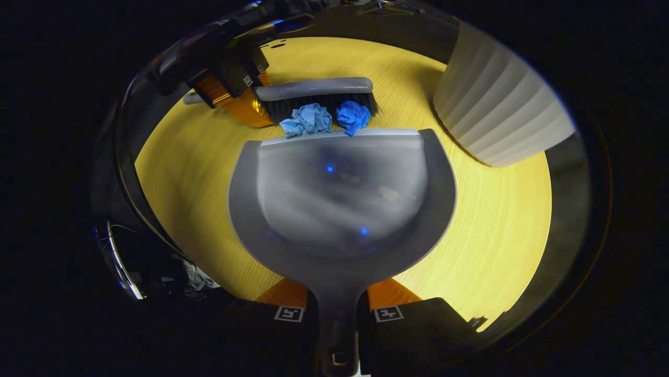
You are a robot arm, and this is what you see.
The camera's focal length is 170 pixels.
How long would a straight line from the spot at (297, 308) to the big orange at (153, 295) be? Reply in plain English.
I'd need a view that shows the big orange, and this one doesn't.

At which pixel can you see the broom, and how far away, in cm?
(313, 89), 13.8 cm

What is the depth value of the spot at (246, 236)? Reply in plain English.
From the viewpoint of this photo, the spot at (246, 236) is 12.4 cm away.

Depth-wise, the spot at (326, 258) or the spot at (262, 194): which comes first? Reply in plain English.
In the depth comparison of the spot at (326, 258) and the spot at (262, 194), the closer one is the spot at (326, 258).

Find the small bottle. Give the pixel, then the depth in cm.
I don't see a small bottle.

